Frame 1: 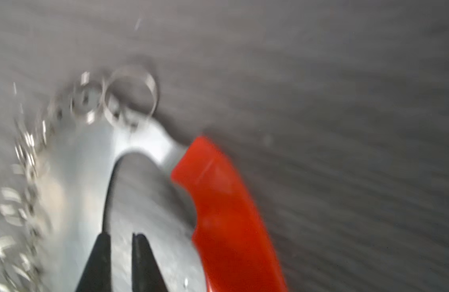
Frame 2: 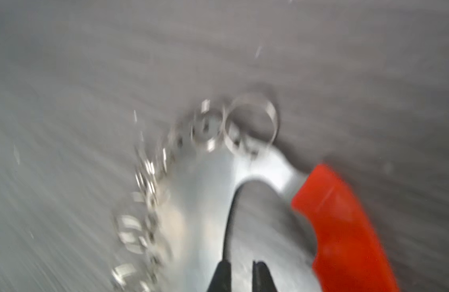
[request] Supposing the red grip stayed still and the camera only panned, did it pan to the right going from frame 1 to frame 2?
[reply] no
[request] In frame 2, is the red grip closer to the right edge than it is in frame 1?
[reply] yes
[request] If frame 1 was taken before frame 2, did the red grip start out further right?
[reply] no
